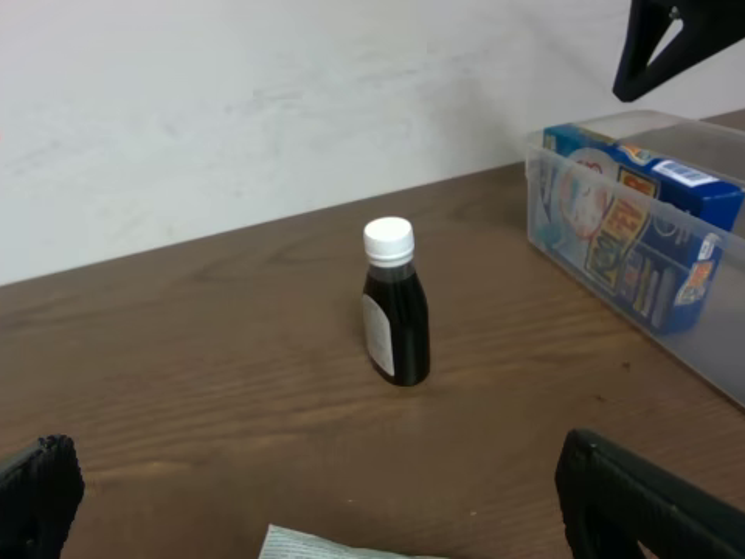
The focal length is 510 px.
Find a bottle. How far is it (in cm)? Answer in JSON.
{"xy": [393, 302], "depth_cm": 31.4}
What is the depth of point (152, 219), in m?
0.595
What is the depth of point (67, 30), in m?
0.487
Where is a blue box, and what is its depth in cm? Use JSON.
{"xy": [649, 263], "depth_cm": 32.7}
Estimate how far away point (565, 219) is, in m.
0.412
